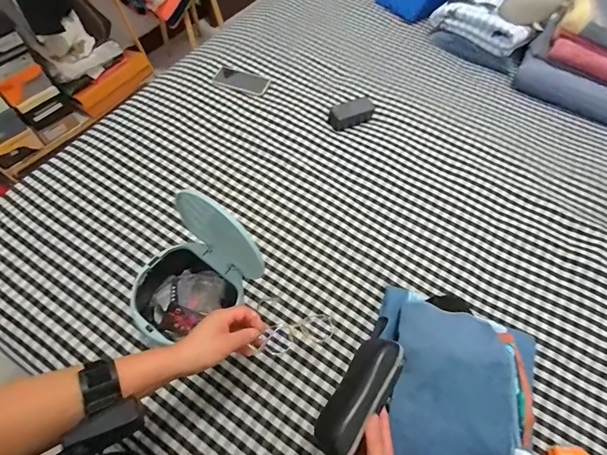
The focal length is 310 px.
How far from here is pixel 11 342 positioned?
61.0 cm

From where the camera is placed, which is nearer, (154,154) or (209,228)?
(209,228)

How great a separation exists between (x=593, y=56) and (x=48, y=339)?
1.571m

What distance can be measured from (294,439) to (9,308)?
1.975ft

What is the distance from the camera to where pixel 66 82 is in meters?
1.498

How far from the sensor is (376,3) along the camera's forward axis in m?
1.262

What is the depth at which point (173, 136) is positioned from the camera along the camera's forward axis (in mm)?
845

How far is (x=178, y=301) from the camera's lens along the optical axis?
0.625m

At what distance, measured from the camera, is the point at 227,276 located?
1.903 ft

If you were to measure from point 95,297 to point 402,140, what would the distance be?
84.4cm

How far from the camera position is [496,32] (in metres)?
1.018

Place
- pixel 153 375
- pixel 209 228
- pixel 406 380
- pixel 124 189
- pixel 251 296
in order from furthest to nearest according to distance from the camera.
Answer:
pixel 124 189 > pixel 251 296 > pixel 209 228 > pixel 406 380 > pixel 153 375

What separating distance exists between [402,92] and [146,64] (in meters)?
1.469

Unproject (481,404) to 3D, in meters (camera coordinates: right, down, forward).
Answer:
(0.272, 0.271, 0.479)

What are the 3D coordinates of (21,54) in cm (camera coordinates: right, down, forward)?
(-117.4, -72.0, 130.5)

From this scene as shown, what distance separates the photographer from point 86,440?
0.317 metres

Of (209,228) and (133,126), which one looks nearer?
(209,228)

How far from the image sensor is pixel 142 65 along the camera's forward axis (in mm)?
1712

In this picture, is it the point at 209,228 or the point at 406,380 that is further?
the point at 209,228

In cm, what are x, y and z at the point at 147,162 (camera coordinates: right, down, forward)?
(-39.6, -16.5, 79.6)

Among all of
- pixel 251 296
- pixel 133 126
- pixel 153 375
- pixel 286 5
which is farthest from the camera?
pixel 286 5

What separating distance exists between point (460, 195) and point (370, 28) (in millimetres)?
776

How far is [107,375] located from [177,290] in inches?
11.02
